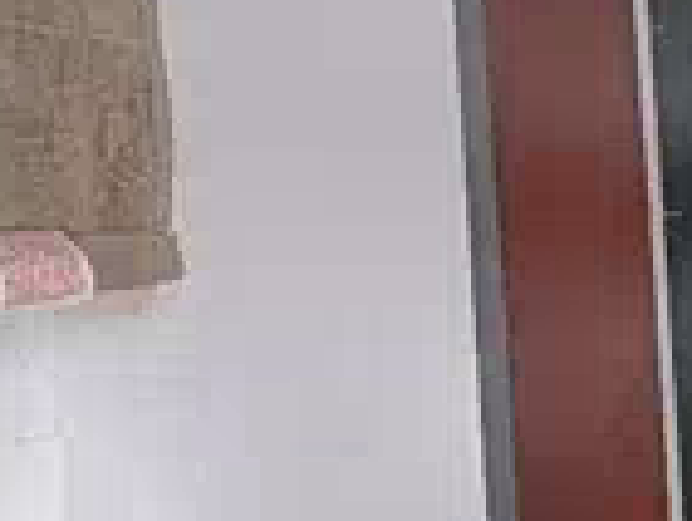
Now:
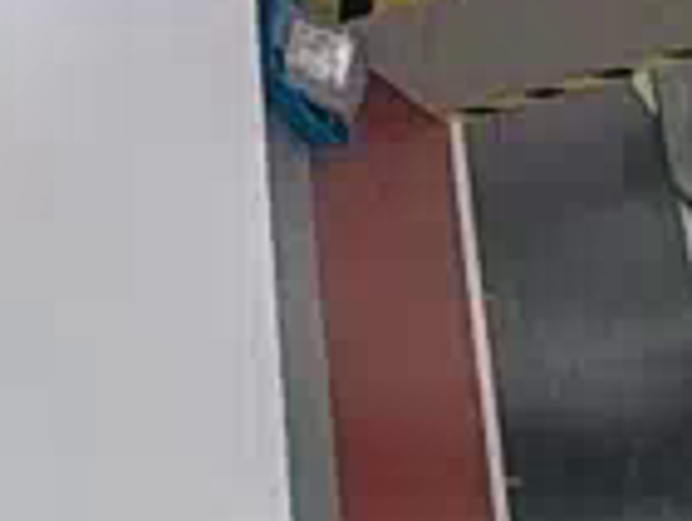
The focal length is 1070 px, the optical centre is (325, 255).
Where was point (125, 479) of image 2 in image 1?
[335, 225]
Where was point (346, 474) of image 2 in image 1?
[504, 206]
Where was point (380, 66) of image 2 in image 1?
out of view
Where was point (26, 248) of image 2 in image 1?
[251, 32]
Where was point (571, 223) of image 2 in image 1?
out of view
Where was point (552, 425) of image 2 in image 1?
out of view
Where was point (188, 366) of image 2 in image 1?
[384, 127]
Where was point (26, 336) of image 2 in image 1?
[255, 109]
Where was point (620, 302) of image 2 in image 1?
out of view
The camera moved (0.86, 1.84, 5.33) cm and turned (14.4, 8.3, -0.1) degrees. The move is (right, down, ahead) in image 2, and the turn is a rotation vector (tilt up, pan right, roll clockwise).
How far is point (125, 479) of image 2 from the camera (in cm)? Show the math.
Same point in image 1: (335, 225)
Lens distortion: small
Corrected for the turn = (335, 225) rotated by (-14.4, -8.3, 0.1) degrees = (176, 499)
Parallax in x = 176 - 125 = 51 px
Pixels from centre = 176 - 325 = -149 px
Depth = (focal length * move right - pixels from centre * move ahead) / parallax = (1070 * 0.86 - (-149) * 5.33) / 51 = (920.2 - (-794.17)) / 51 = 1714.37 / 51 = 33.6 cm
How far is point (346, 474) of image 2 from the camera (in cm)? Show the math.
Same point in image 1: (504, 206)
Lens distortion: small
Corrected for the turn = (504, 206) rotated by (-14.4, -8.3, 0.1) degrees = (348, 478)
Parallax in y = 478 - 474 = 4 px, too small to triangulate
Estimated depth: about 219.8 cm
